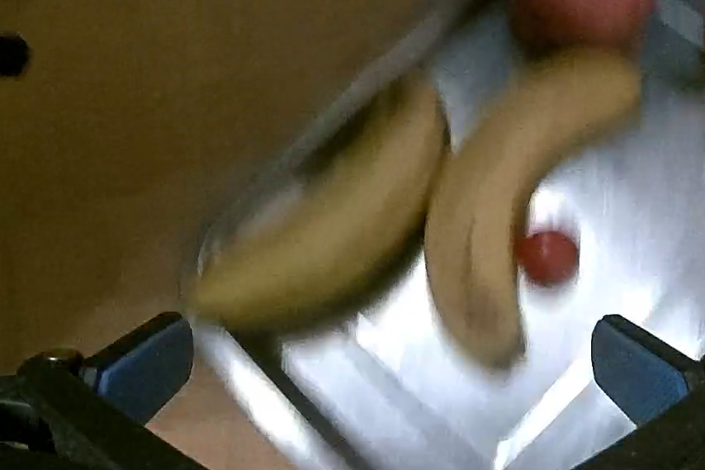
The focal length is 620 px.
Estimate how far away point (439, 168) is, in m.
0.237
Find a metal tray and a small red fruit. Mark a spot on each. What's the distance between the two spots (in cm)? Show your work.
Metal tray: pixel (657, 256), depth: about 23.2 cm
Small red fruit: pixel (548, 256), depth: about 22.3 cm
Gap across the image: about 4.9 cm
Depth gap = 23.2 - 22.3 = 0.9 cm
Distance = sqrt(gap across the image^2 + depth gap^2) = sqrt(4.9^2 + 0.9^2) = 5.0 cm
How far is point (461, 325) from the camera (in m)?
0.217
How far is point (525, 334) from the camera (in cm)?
23.3
